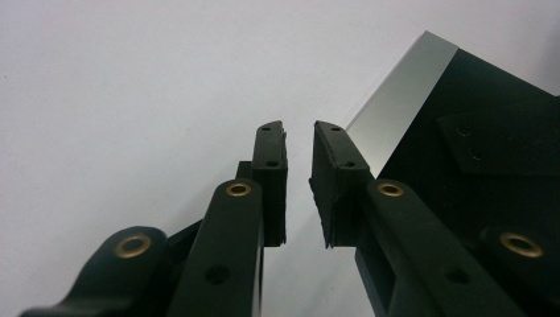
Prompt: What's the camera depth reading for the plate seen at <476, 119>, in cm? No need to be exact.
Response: ~19 centimeters

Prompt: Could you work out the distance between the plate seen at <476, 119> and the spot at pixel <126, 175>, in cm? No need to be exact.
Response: ~22 centimeters

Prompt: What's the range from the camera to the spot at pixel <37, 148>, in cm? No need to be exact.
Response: ~15 centimeters

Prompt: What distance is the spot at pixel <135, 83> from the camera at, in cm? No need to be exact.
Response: ~18 centimeters

